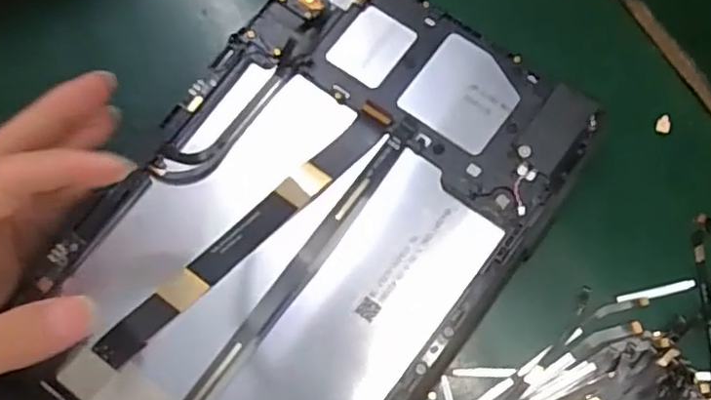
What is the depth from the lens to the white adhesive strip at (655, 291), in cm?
26.9
